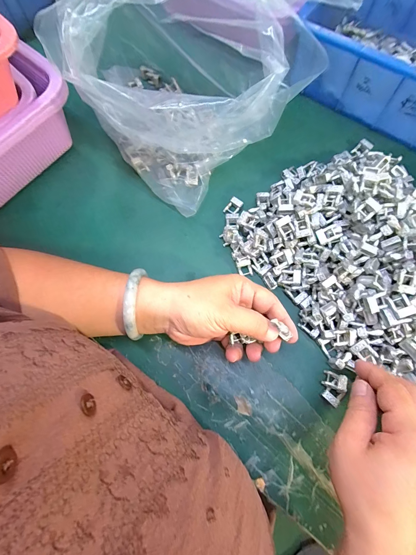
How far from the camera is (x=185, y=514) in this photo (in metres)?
0.144

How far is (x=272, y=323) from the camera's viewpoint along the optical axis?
236 mm

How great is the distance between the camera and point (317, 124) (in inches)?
15.05

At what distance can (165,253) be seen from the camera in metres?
0.325

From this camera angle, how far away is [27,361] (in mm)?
156

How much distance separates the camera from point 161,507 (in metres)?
0.142

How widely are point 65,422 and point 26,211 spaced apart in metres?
0.309

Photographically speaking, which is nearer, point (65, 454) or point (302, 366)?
point (65, 454)

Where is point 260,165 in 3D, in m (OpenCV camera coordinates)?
(0.069, -0.148, 0.358)

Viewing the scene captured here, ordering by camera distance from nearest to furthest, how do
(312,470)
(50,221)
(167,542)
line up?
(167,542) < (312,470) < (50,221)

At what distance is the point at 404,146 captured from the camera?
1.180ft

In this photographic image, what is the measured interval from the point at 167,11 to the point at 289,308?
13.67 inches

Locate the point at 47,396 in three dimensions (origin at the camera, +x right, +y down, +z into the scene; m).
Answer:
(-0.087, 0.064, 0.147)

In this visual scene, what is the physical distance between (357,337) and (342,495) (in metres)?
0.133

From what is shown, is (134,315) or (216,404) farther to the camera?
(216,404)

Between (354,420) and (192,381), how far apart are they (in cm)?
14.9

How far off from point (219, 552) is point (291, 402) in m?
0.157

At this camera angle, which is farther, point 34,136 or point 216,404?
point 34,136

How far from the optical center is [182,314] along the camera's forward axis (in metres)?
0.227

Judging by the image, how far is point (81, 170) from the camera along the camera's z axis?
0.369 meters

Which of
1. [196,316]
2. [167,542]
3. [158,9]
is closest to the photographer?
[167,542]

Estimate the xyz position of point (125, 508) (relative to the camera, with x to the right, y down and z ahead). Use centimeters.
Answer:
(-4.1, 11.5, 13.5)

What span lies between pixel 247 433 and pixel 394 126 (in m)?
0.412
